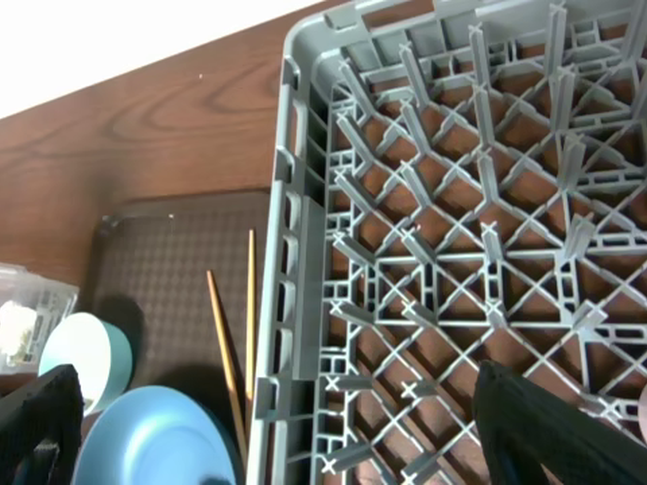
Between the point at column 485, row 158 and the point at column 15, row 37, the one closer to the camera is the point at column 485, row 158.
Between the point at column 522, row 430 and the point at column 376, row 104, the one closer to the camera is the point at column 522, row 430.
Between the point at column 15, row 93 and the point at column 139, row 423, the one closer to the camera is the point at column 139, row 423.
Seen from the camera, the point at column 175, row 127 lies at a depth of 0.58 m.
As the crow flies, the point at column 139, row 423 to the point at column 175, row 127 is 0.37 m.
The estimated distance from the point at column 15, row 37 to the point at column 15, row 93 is 0.17 m.
